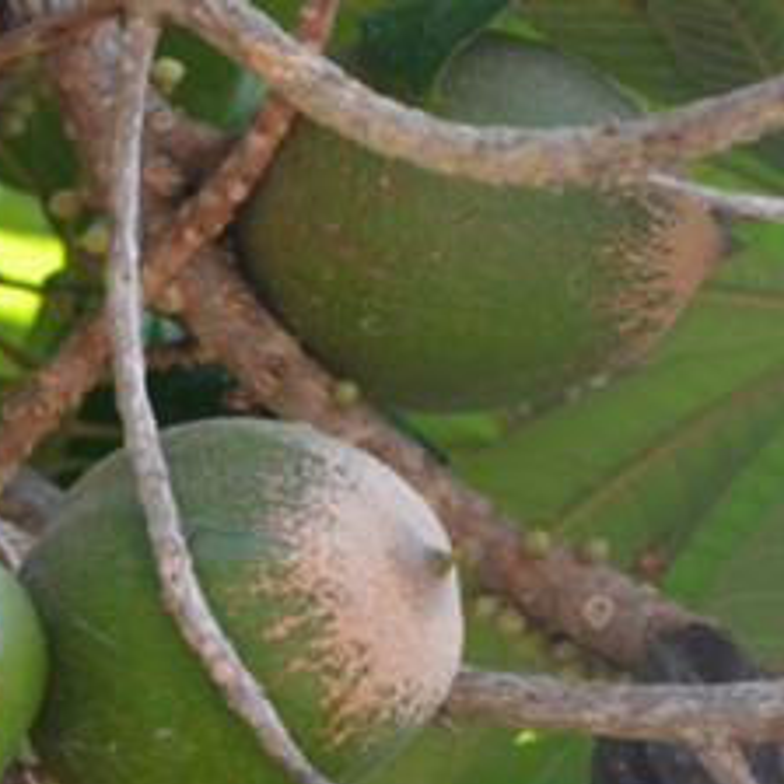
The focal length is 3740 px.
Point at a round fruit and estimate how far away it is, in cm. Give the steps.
Position in the image: (470, 250)
Edge pixels: (243, 257), (719, 243)
Size in pixels = sqrt((719 - 243)^2 + (257 - 243)^2) = 476 px
Actual size ≈ 9.2 cm
Depth = focal length * actual size / size in pixels = 3740 * 9.2 / 476 = 72.3 cm
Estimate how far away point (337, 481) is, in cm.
63.9
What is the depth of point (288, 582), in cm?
62.7
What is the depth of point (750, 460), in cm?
85.6
